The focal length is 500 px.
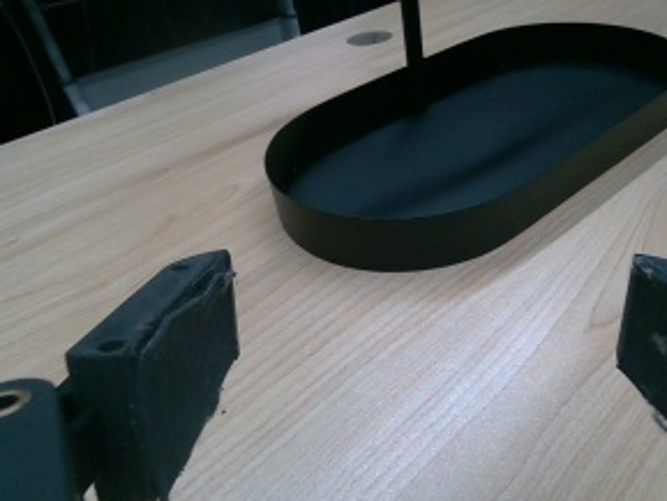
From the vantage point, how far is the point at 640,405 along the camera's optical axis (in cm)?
15.7

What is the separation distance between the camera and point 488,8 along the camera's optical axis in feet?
1.818

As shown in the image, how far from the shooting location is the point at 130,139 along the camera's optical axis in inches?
16.07

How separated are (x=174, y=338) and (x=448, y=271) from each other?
16.8 centimetres

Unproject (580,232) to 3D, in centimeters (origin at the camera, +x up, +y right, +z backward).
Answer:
(0.9, 11.8, -23.0)

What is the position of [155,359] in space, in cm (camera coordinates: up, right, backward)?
(-1.5, -2.4, -7.1)

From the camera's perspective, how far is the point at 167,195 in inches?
12.86

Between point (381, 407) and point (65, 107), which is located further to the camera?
point (65, 107)

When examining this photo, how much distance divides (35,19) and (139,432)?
72.36 inches

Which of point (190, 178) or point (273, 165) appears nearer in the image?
point (273, 165)

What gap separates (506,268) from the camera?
0.720 ft

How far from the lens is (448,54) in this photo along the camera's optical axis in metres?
0.364

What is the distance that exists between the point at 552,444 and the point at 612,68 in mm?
321

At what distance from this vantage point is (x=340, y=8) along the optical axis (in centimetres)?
196.7

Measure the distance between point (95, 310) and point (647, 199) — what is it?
0.909ft

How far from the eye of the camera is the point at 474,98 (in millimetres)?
362

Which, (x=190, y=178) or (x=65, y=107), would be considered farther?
(x=65, y=107)

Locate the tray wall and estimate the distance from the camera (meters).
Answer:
(375,222), 0.218 meters
